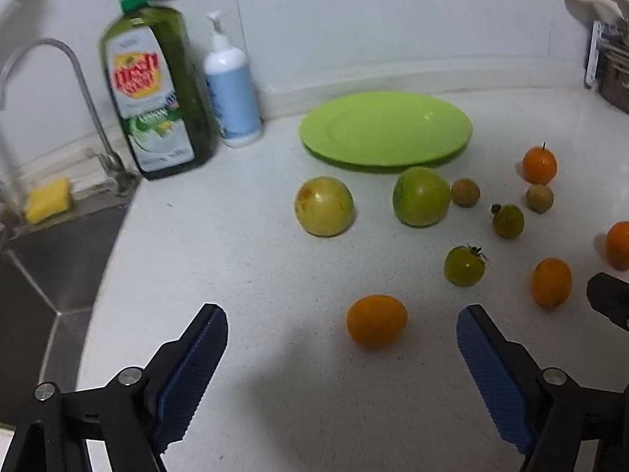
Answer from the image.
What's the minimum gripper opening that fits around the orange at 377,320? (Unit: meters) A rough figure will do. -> Approximately 0.04 meters.
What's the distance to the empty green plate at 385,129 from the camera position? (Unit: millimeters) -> Approximately 436 millimeters.
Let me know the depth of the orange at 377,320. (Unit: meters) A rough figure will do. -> Approximately 0.19 meters.
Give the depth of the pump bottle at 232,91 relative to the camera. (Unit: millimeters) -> Approximately 392 millimeters.
